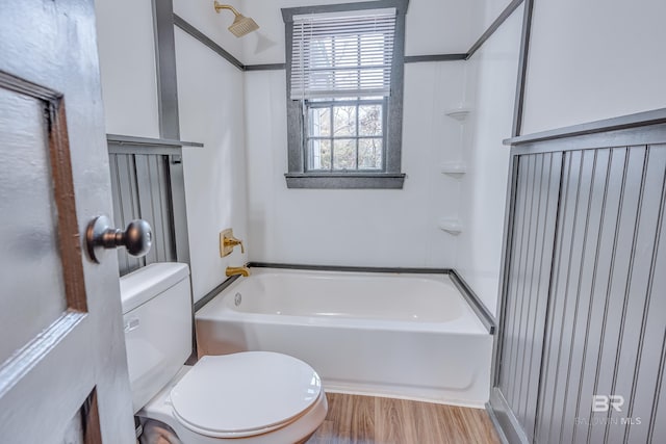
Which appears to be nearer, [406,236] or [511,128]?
[511,128]

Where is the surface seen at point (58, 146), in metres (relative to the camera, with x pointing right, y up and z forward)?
(-0.31, 0.09, 0.38)

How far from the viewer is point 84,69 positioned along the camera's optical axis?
434 mm

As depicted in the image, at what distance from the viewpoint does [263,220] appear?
2.41 meters

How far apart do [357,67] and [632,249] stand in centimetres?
182

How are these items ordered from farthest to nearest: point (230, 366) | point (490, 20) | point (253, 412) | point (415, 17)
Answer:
point (415, 17) → point (490, 20) → point (230, 366) → point (253, 412)

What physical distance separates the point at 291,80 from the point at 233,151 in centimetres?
61

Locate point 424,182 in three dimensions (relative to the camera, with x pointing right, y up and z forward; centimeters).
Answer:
(61, 27, 222)

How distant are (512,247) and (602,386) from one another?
0.64m

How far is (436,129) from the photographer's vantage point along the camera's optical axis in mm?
2152

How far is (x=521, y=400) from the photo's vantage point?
4.23 feet

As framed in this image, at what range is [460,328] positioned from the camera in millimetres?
1594

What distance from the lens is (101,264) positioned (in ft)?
1.50

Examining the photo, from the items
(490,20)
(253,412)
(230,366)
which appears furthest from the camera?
(490,20)

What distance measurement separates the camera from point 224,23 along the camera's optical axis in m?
1.93

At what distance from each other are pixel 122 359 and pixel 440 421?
4.95 feet

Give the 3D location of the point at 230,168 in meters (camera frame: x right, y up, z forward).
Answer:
(-0.65, 0.34, 2.10)

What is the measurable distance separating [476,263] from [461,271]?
0.91 ft

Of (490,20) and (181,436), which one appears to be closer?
(181,436)

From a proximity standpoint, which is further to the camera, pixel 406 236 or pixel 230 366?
pixel 406 236

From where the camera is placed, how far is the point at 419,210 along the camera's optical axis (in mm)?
2258

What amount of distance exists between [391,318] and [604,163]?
170 centimetres

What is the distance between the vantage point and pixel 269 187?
237 centimetres
